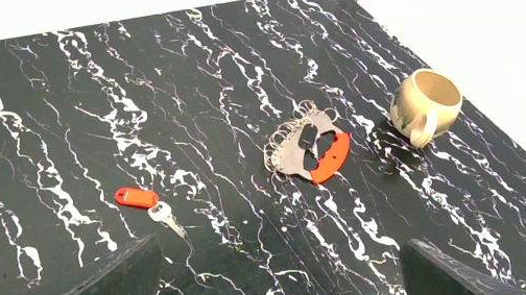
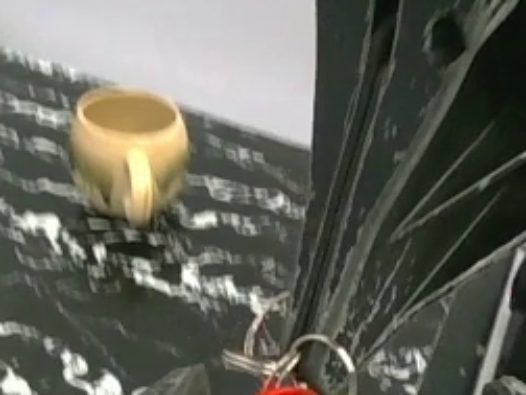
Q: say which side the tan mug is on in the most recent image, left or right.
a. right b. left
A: b.
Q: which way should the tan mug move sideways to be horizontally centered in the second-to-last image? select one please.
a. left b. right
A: a.
